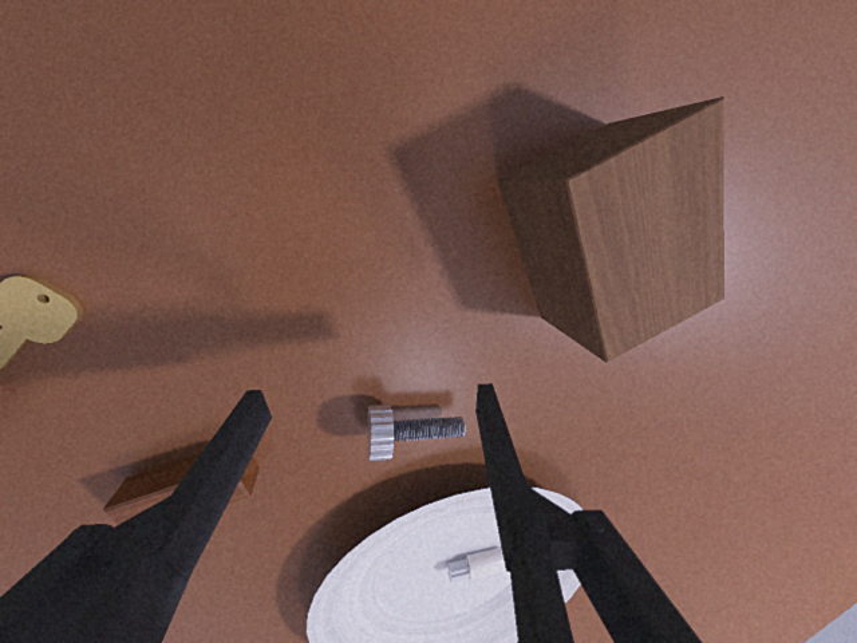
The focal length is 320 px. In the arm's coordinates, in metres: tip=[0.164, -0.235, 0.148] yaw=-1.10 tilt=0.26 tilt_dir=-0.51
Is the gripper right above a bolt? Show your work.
Bolt: at (405, 430)
Going straight down, the gripper lands at: (365, 342)
Offset right in the picture ≈ 0.016 m
Offset up in the picture ≈ -0.048 m
Picture right, in the arm's axes = (cos(yaw), sin(yaw)) = (cos(-1.10), sin(-1.10)) = (0.454, -0.891)
Picture up, in the arm's axes = (-sin(yaw), cos(yaw)) = (0.891, 0.454)
Move = offset right * picture right + offset up * picture up = 0.016 * (0.454, -0.891) + (-0.048) * (0.891, 0.454) = (-0.036, -0.036) m
Goal = tip + move = (0.164, -0.235) + (-0.036, -0.036) = (0.128, -0.271) m
Length of the move = sqrt((-0.036)^2 + (-0.036)^2) = 0.051 m
Lined up (within 0.02 m)? 0.051 >= 0.02, so no
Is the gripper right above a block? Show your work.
Block: at (626, 227)
Going straight down, the gripper lands at: (365, 342)
Offset right in the picture ≈ 0.096 m
Offset up in the picture ≈ 0.061 m
Picture right, in the arm's axes = (cos(yaw), sin(yaw)) = (cos(-1.10), sin(-1.10)) = (0.454, -0.891)
Picture up, in the arm's axes = (-sin(yaw), cos(yaw)) = (0.891, 0.454)
Move = offset right * picture right + offset up * picture up = 0.096 * (0.454, -0.891) + 0.061 * (0.891, 0.454) = (0.098, -0.058) m
Goal = tip + move = (0.164, -0.235) + (0.098, -0.058) = (0.262, -0.293) m
Length of the move = sqrt(0.098^2 + (-0.058)^2) = 0.114 m
Lined up (within 0.02 m)? 0.114 >= 0.02, so no
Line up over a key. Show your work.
Key: at (34, 314)
Going straight down, the gripper lands at: (365, 342)
Offset right in the picture ≈ -0.128 m
Offset up in the picture ≈ 0.033 m
Picture right, in the arm's axes = (cos(yaw), sin(yaw)) = (cos(-1.10), sin(-1.10)) = (0.454, -0.891)
Picture up, in the arm's axes = (-sin(yaw), cos(yaw)) = (0.891, 0.454)
Move = offset right * picture right + offset up * picture up = -0.128 * (0.454, -0.891) + 0.033 * (0.891, 0.454) = (-0.029, 0.129) m
Goal = tip + move = (0.164, -0.235) + (-0.029, 0.129) = (0.135, -0.106) m
Length of the move = sqrt((-0.029)^2 + 0.129^2) = 0.132 m
Lined up already (within 0.02 m)? 0.132 >= 0.02, so no
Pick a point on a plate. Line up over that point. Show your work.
Plate: at (417, 586)
Going straight down, the gripper lands at: (365, 342)
Offset right in the picture ≈ 0.019 m
Offset up in the picture ≈ -0.220 m
Picture right, in the arm's axes = (cos(yaw), sin(yaw)) = (cos(-1.10), sin(-1.10)) = (0.454, -0.891)
Picture up, in the arm's axes = (-sin(yaw), cos(yaw)) = (0.891, 0.454)
Move = offset right * picture right + offset up * picture up = 0.019 * (0.454, -0.891) + (-0.220) * (0.891, 0.454) = (-0.187, -0.117) m
Goal = tip + move = (0.164, -0.235) + (-0.187, -0.117) = (-0.023, -0.352) m
Length of the move = sqrt((-0.187)^2 + (-0.117)^2) = 0.221 m
Lined up already (within 0.02 m)? 0.221 >= 0.02, so no
